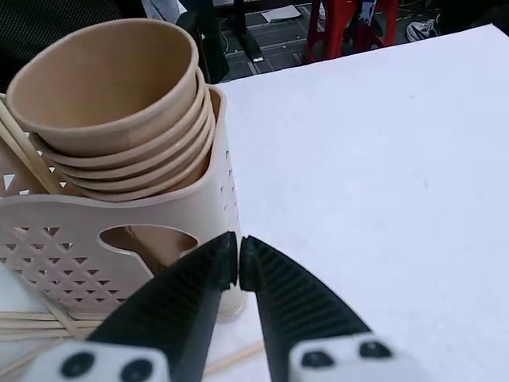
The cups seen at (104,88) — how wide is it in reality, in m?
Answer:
Roughly 0.070 meters.
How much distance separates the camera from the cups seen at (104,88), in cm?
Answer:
Roughly 17.3 centimeters.
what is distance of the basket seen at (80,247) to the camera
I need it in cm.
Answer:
Roughly 19.1 centimeters.
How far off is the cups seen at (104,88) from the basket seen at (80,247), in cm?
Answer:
Roughly 8.3 centimeters.
